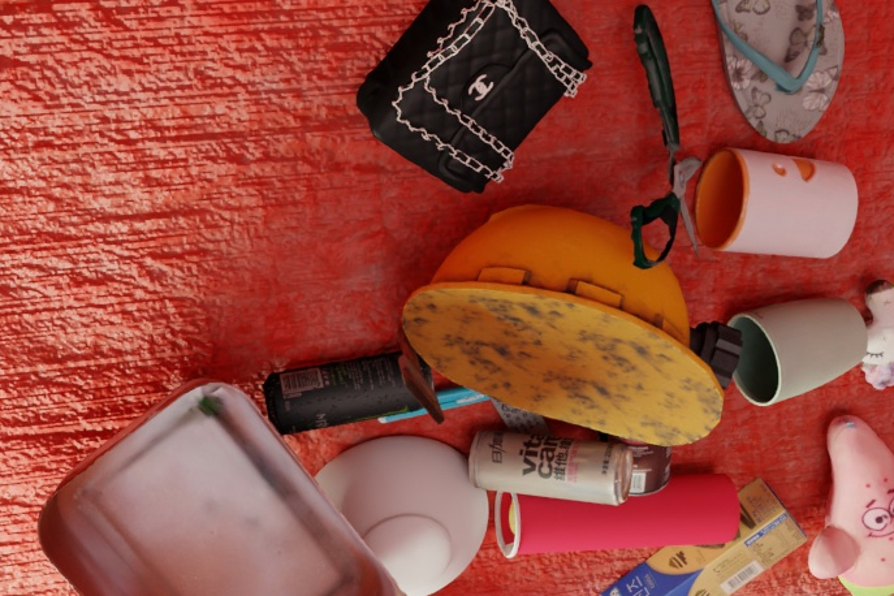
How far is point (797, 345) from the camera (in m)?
1.026
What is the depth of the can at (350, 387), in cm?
99.0
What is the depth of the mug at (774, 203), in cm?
97.4
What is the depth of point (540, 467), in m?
1.014
